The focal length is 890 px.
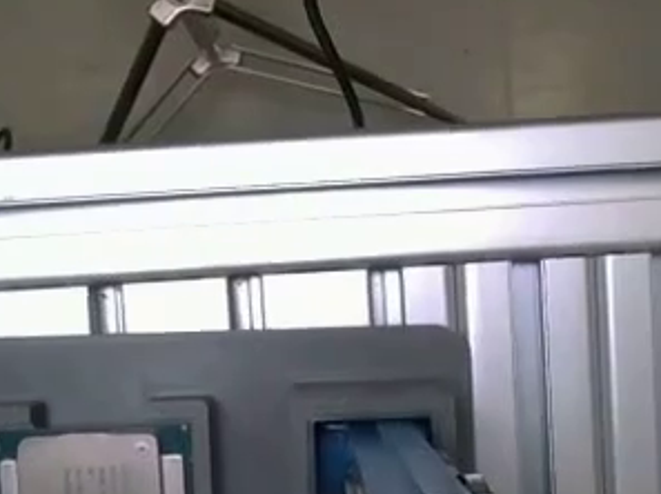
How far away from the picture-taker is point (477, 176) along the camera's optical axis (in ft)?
0.820

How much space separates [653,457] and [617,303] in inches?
1.78

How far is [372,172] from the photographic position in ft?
0.822

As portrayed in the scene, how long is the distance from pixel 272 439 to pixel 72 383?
0.056m

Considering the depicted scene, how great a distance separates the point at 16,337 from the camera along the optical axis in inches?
9.43

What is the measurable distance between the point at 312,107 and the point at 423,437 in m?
0.886

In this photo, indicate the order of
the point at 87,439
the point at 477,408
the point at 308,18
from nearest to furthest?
the point at 87,439, the point at 477,408, the point at 308,18

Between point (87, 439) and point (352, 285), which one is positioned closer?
point (87, 439)

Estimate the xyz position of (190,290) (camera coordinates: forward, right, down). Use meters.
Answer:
(0.248, -0.039, 0.012)

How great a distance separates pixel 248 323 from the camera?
24.7 centimetres

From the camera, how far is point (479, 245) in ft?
0.814

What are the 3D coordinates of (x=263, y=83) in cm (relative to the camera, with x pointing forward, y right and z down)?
(106.5, -7.8, -19.0)

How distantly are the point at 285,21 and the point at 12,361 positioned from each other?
0.909 m

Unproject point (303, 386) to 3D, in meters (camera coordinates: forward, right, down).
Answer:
(0.237, -0.007, 0.038)

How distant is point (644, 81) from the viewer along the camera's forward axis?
1.085m

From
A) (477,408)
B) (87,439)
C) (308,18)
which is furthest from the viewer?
(308,18)

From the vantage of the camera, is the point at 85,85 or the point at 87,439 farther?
the point at 85,85

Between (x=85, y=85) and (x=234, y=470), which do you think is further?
(x=85, y=85)

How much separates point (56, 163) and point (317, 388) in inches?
3.78

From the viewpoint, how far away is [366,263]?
24.8cm

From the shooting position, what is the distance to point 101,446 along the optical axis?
22.3 centimetres

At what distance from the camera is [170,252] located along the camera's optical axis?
0.813ft

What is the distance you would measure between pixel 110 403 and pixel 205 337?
0.031 meters
